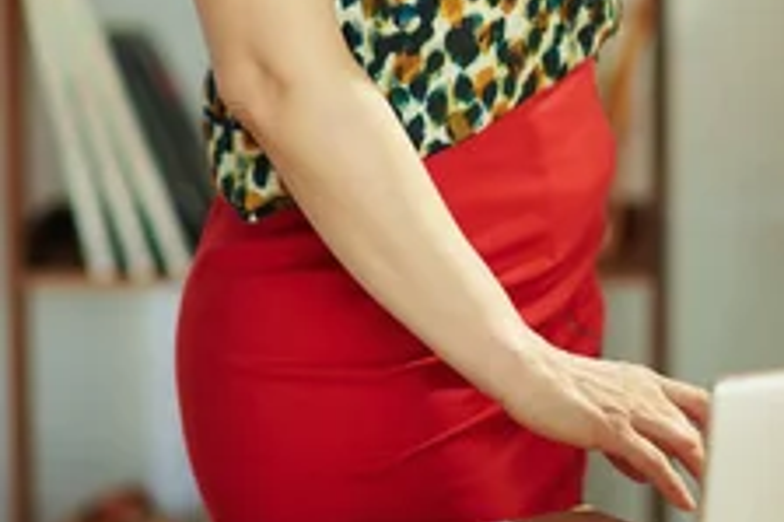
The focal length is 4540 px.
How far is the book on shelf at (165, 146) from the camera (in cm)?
502.1
